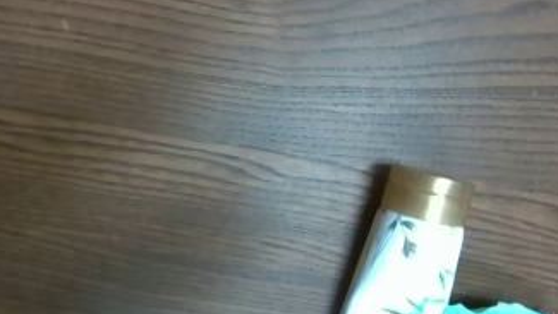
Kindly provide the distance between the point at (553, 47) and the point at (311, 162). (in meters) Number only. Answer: 0.169
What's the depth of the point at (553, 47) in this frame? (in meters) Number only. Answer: 0.364
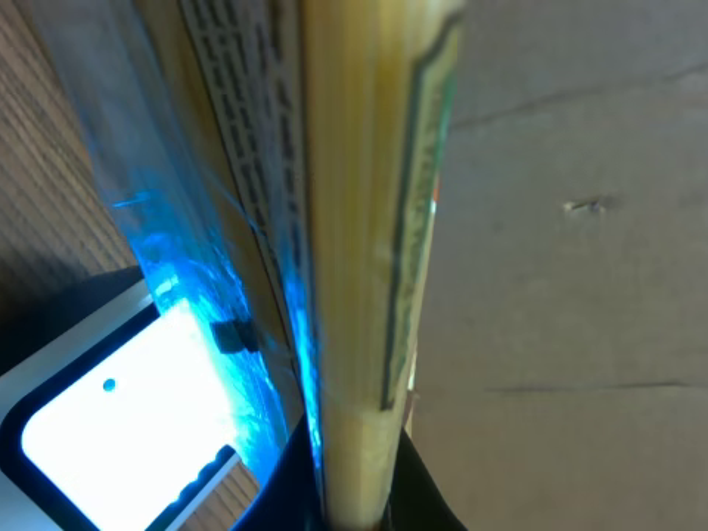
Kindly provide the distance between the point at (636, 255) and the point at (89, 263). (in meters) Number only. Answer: 0.253
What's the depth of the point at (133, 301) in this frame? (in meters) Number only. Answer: 0.163
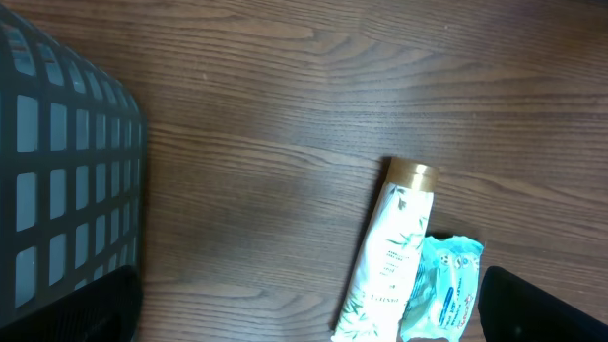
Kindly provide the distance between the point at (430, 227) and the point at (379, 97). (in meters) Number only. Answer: 0.154
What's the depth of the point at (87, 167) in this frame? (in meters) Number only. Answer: 0.208
